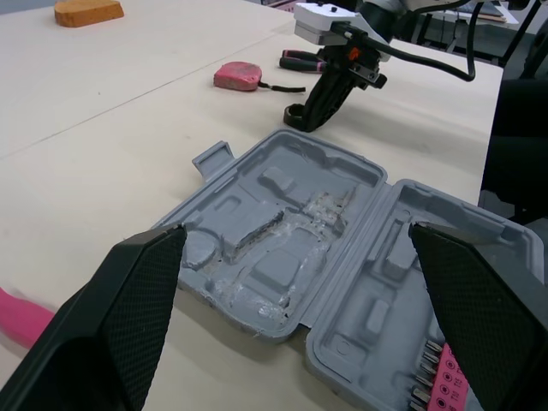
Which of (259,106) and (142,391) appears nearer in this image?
(142,391)

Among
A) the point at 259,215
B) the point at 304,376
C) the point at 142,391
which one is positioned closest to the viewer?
the point at 142,391

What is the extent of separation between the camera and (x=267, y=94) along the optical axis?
1.517 ft

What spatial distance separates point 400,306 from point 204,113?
0.31 m

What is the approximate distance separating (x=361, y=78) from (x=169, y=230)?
1.034ft

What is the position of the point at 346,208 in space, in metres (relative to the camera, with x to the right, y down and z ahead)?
(0.061, 0.002, 0.283)

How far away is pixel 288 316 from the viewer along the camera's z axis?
21.2cm

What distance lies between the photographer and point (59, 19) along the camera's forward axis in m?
0.60

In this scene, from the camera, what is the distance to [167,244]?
85mm

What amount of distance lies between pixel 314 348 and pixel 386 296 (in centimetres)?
6.9

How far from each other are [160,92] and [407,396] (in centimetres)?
42.6

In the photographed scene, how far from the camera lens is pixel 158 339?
0.08 m

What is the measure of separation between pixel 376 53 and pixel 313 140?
0.343 feet

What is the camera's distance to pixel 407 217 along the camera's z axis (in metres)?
0.28

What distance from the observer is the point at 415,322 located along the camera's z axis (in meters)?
0.21

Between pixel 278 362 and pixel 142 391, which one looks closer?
pixel 142 391

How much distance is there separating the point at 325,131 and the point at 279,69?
189 mm

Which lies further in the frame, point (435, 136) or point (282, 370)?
point (435, 136)

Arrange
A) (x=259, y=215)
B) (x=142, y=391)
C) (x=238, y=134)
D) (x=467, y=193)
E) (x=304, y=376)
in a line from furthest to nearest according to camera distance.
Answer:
(x=238, y=134), (x=467, y=193), (x=259, y=215), (x=304, y=376), (x=142, y=391)

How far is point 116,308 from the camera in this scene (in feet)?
0.20

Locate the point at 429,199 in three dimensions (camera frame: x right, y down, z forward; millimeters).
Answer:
(137, -7, 294)

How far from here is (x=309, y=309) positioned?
0.21 meters

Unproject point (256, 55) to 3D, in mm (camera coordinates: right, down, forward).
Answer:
(-29, -256, 569)
